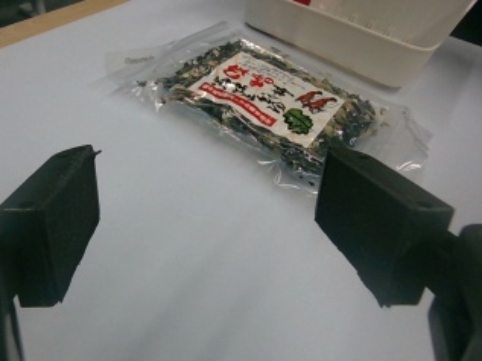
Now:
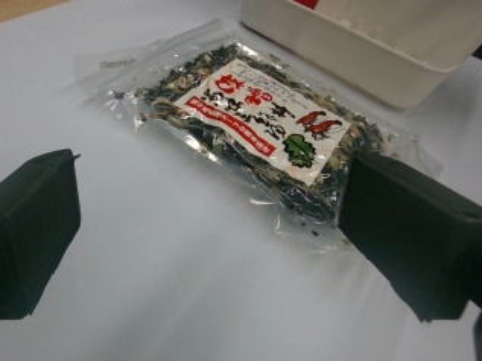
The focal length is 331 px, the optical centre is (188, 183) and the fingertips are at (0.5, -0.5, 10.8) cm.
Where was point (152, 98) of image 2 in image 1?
[170, 85]
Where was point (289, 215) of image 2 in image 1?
[289, 170]
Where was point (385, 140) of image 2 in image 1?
[377, 113]
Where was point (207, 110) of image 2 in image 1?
[217, 92]
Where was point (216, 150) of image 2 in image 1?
[226, 122]
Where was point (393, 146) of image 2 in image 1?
[383, 118]
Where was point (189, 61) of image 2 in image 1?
[200, 55]
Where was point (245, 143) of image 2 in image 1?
[250, 116]
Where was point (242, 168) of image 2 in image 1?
[248, 136]
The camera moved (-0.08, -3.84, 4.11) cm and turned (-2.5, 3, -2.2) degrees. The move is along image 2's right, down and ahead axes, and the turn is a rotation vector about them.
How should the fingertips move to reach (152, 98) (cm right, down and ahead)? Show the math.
Match in image 1: (170, 85)
Lens distortion: small
Corrected for the turn = (170, 85) rotated by (2.5, -3, 2.2) degrees = (156, 68)
Parallax in y = 68 - 98 = -30 px
Pixels from centre = 68 - 183 = -115 px
Depth = (focal length · move down - pixels from centre · move ahead) / parallax = (331 · (-3.84) - (-115) · 4.11) / (-30) = (-1271.04 - (-472.65)) / (-30) = -798.39 / (-30) = 26.6 cm
Right of the camera = (x - centre x) · depth / focal length = (152 - 188) · 26.6 / 331 = -2.9 cm
Down from the camera = (y - centre y) · depth / focal length = (98 - 183) · 26.6 / 331 = -6.8 cm
From the fingertips = (right, down, depth) - fingertips = (-2.9, -6.8, 26.6) - (0.5, -0.5, 10.8) = (-3.4, -6.3, 15.8) cm
Would the fingertips close on that exact spot? no
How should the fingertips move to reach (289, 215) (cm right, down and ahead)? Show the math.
Match in image 1: (289, 170)
Lens distortion: small
Corrected for the turn = (289, 170) rotated by (2.5, -3, 2.2) degrees = (271, 159)
Parallax in y = 159 - 215 = -56 px
Pixels from centre = 159 - 183 = -24 px
Depth = (focal length · move down - pixels from centre · move ahead) / parallax = (331 · (-3.84) - (-24) · 4.11) / (-56) = (-1271.04 - (-98.64)) / (-56) = -1172.4 / (-56) = 20.9 cm
Right of the camera = (x - centre x) · depth / focal length = (289 - 188) · 20.9 / 331 = 6.4 cm
Down from the camera = (y - centre y) · depth / focal length = (215 - 183) · 20.9 / 331 = 2.0 cm
From the fingertips = (right, down, depth) - fingertips = (6.4, 2.0, 20.9) - (0.5, -0.5, 10.8) = (5.9, 2.5, 10.1) cm
Would the fingertips close on that exact spot? no
